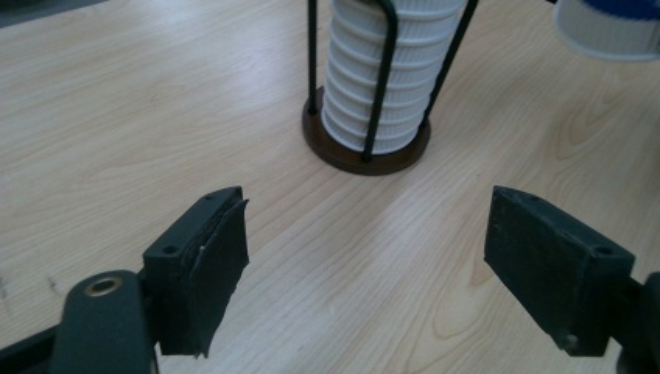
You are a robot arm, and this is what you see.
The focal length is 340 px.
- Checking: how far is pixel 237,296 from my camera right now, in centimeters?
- 20 centimeters or so.
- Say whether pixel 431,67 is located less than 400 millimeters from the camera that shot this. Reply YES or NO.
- YES
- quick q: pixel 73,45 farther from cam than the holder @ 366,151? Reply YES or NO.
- YES
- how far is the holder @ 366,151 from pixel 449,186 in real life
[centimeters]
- That's roughly 7 centimeters.
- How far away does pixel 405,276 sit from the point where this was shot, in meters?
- Close to 0.21 meters.
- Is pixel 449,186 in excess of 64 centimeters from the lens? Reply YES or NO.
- NO
